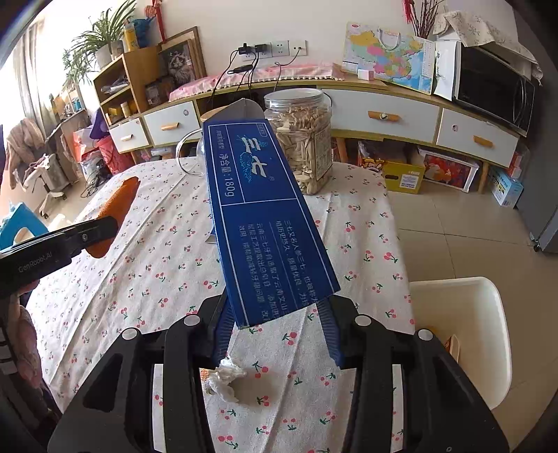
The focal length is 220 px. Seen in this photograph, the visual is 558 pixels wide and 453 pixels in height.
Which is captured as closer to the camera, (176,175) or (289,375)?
(289,375)

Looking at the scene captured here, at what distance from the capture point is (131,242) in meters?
0.296

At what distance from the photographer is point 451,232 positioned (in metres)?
0.607

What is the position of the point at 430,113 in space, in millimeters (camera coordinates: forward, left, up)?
(577, -572, 430)

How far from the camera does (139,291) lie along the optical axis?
9.27 inches

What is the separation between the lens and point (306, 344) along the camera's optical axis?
178mm

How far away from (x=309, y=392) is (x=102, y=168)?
202.2 cm

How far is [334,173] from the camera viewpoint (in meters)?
0.361

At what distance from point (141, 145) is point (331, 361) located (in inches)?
54.20

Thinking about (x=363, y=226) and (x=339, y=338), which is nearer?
(x=339, y=338)

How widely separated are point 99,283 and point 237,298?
323mm

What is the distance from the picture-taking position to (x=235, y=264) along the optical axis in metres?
0.078

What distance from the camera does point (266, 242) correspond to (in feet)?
0.272

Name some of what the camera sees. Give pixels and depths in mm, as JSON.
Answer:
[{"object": "blue carton", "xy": [265, 223], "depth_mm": 86}, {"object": "crumpled tissue", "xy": [225, 380], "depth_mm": 142}]

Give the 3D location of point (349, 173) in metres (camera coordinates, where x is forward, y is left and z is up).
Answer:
(0.357, -0.124, 0.096)

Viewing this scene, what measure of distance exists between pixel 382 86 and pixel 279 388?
869mm

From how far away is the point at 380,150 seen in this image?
82.9 cm

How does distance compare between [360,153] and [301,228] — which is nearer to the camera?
[301,228]
